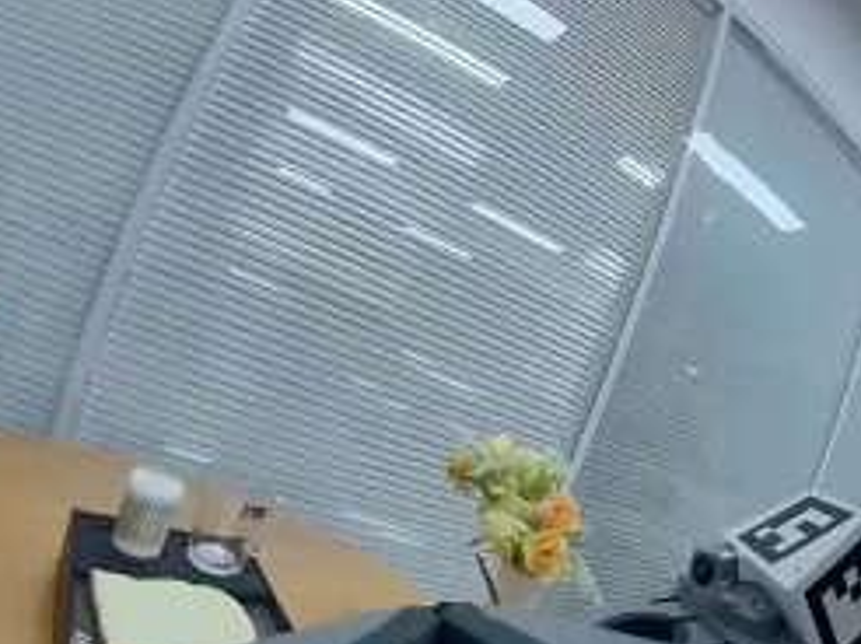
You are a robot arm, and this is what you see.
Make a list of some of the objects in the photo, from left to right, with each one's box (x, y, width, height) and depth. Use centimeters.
- white jar: [112, 466, 74, 94]; 46.3 cm
- clear glass cup: [186, 480, 80, 98]; 49.5 cm
- yellow flower bouquet: [448, 434, 133, 147]; 46.0 cm

